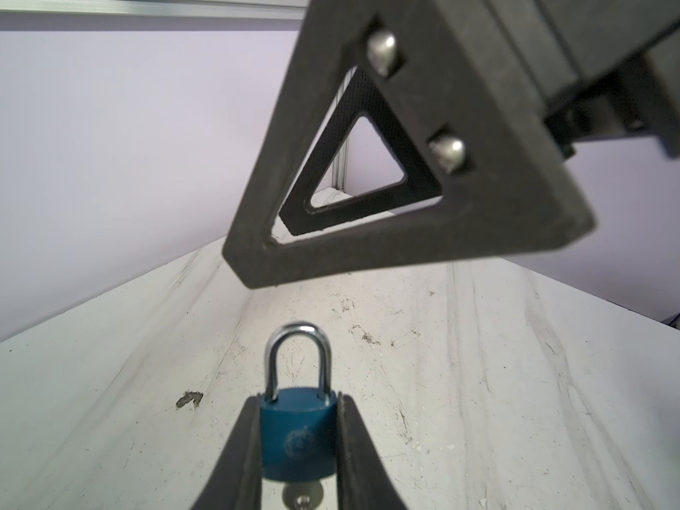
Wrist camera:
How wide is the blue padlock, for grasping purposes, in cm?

around 2.3 cm

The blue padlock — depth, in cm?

around 8.3 cm

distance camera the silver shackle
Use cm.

around 9.1 cm

